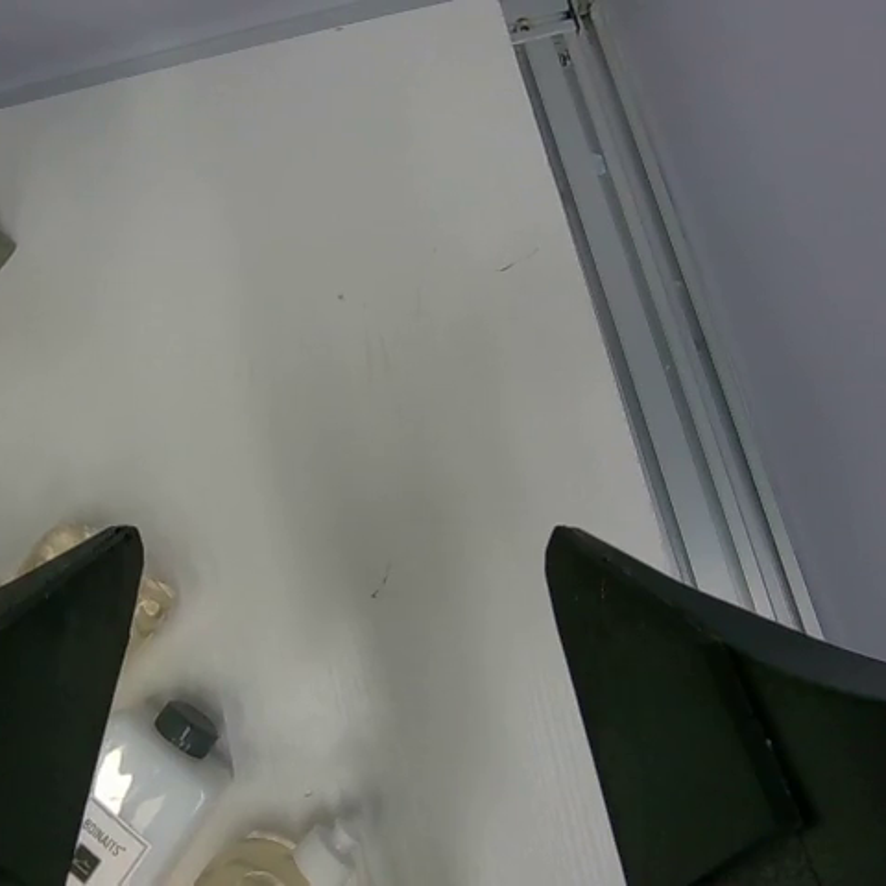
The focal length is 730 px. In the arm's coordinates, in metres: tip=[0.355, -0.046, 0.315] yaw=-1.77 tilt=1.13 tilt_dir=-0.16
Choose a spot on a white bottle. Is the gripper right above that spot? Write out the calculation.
White bottle: pixel (148, 813)
Spot straight below the gripper: (390, 607)
Offset right in the picture ≈ -0.130 m
Offset up in the picture ≈ -0.108 m
Picture right, in the arm's axes = (cos(yaw), sin(yaw)) = (cos(-1.77), sin(-1.77)) = (-0.198, -0.980)
Picture up, in the arm's axes = (-sin(yaw), cos(yaw)) = (0.980, -0.198)
Move = offset right × picture right + offset up × picture up = -0.130 × (-0.198, -0.980) + (-0.108) × (0.980, -0.198) = (-0.080, 0.149) m
Target = tip + move = (0.355, -0.046) + (-0.080, 0.149) = (0.275, 0.103) m
Length of the move = √((-0.080)² + 0.149²) = 0.169 m
Lined up (within 0.02 m)? 0.169 ≥ 0.02, so no
